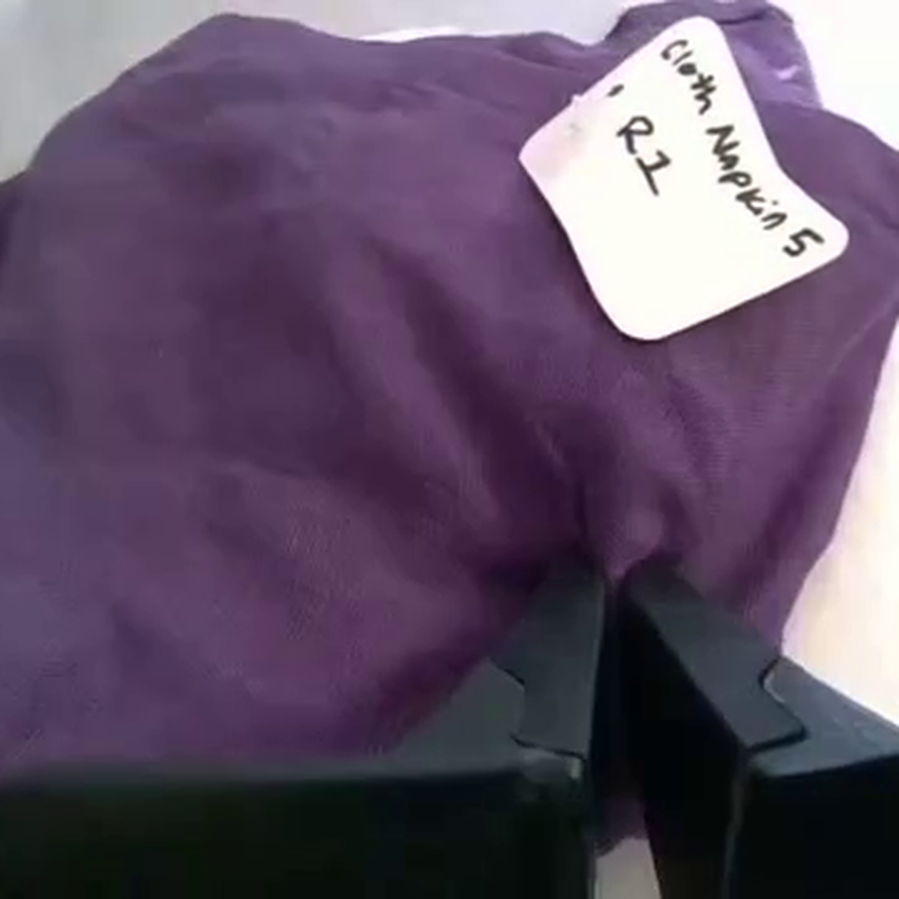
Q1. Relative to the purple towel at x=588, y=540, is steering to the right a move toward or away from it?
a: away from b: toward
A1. b

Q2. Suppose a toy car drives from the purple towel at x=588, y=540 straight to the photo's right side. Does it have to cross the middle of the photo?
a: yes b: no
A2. b

